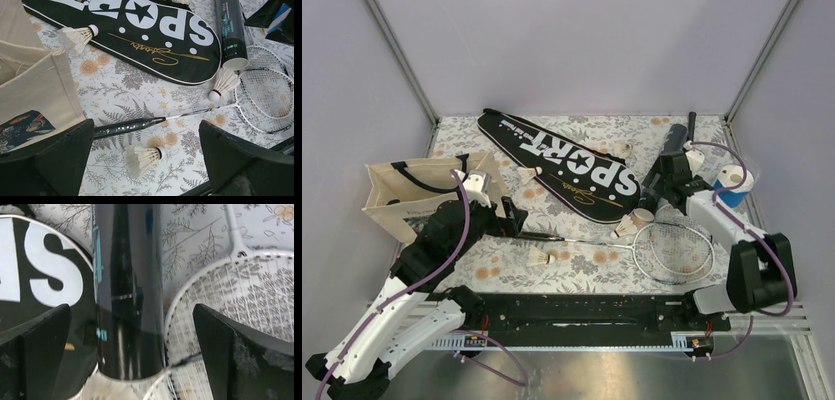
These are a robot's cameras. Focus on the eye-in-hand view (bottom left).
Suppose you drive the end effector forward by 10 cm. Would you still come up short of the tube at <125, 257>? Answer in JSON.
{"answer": false}

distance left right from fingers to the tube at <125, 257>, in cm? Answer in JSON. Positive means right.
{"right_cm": -0.4}

